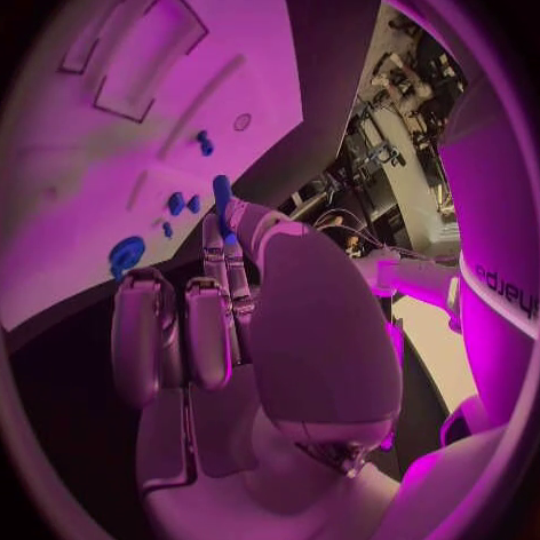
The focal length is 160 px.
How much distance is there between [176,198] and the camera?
173 millimetres

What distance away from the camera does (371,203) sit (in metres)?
1.190

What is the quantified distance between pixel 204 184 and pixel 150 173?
92mm

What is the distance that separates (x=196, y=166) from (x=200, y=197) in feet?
0.223

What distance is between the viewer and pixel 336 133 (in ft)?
1.096

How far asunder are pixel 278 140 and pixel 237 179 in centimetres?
9.5

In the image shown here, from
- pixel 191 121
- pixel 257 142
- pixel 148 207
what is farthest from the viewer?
pixel 257 142

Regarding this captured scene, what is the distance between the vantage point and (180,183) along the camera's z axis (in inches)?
6.61

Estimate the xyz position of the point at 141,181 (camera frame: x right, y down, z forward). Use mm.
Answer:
(-138, -77, 120)

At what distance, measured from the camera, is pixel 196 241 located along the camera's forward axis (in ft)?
1.321

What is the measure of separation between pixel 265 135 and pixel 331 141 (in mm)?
278

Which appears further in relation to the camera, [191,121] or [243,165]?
[243,165]

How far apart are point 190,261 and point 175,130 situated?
46.4cm

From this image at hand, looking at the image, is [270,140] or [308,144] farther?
[308,144]

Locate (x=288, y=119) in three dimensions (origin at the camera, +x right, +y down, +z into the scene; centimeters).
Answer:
(3.1, -19.1, 19.9)

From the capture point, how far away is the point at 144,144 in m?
0.094

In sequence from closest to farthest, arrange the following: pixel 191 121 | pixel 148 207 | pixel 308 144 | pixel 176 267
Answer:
pixel 191 121 → pixel 148 207 → pixel 308 144 → pixel 176 267

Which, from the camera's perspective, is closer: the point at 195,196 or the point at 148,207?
the point at 148,207

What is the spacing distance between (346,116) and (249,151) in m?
0.266

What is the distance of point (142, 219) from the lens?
16.6 cm

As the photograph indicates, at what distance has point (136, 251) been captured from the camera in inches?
7.43

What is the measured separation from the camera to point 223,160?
19.2cm

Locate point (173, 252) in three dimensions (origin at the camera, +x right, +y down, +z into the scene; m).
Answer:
(-0.243, -0.036, 0.341)
